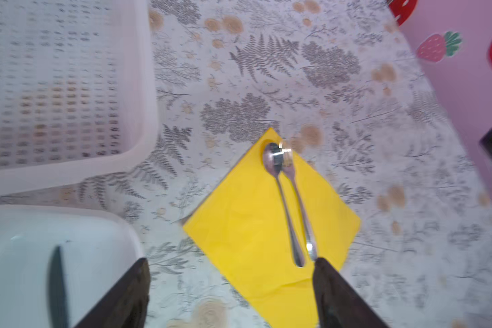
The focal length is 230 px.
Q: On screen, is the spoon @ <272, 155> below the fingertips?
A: No.
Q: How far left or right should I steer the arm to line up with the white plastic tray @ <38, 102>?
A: 0.238 m to the left, roughly.
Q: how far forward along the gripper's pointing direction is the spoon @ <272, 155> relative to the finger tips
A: Approximately 0.224 m.
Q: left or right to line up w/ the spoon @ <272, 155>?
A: Right, no doubt.
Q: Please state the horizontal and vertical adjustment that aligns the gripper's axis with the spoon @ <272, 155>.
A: Go 0.062 m to the right and 0.078 m down.
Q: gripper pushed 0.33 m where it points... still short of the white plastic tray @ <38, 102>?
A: No.
